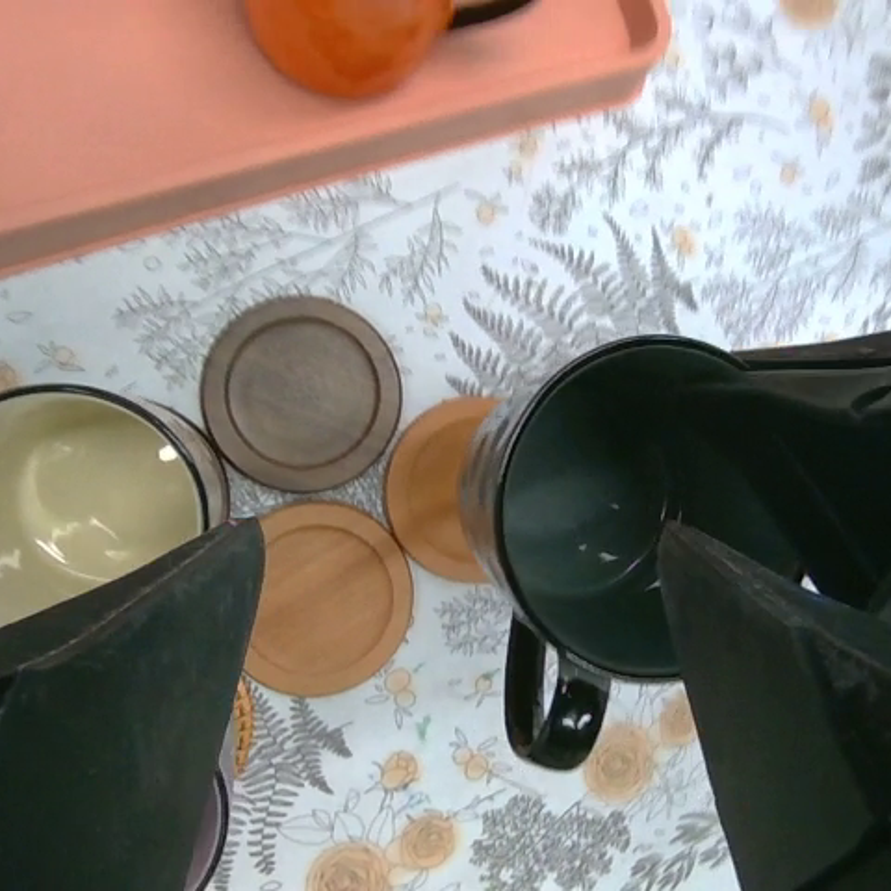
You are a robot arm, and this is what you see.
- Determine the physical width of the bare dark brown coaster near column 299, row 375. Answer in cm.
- 8.8 cm
